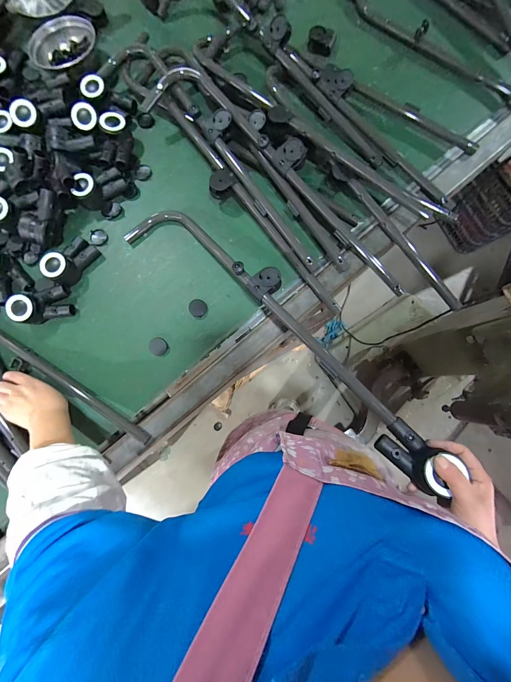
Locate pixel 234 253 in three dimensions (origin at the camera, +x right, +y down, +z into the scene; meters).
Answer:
(-0.042, -0.179, 0.586)

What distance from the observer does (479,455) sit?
4.482 ft

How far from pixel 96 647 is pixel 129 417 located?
16.31 inches

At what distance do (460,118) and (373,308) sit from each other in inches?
35.69

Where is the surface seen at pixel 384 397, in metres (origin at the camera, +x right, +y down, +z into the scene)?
(0.588, 0.259, 1.304)

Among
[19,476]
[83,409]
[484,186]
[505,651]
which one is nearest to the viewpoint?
[505,651]

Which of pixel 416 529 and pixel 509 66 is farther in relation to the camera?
pixel 509 66

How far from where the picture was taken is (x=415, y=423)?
131.7cm

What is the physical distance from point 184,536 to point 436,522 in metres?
0.205

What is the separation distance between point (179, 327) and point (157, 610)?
1.453 feet

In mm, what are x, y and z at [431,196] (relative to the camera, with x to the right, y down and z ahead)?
(357, -293, 582)

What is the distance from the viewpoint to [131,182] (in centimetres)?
61.2

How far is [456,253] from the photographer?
1543 mm

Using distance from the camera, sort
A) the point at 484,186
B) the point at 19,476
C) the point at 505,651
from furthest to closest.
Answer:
the point at 484,186
the point at 19,476
the point at 505,651

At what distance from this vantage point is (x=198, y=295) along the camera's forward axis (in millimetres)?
577

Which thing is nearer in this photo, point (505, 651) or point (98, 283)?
point (505, 651)

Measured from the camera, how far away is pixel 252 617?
163mm

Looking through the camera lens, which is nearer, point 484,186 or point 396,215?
point 396,215

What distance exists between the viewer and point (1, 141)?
1.912 feet

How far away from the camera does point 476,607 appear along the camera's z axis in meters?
0.189

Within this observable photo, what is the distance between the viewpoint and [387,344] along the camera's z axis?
119.4cm

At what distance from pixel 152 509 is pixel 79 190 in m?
1.228

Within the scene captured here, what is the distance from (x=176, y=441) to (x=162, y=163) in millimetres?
1119
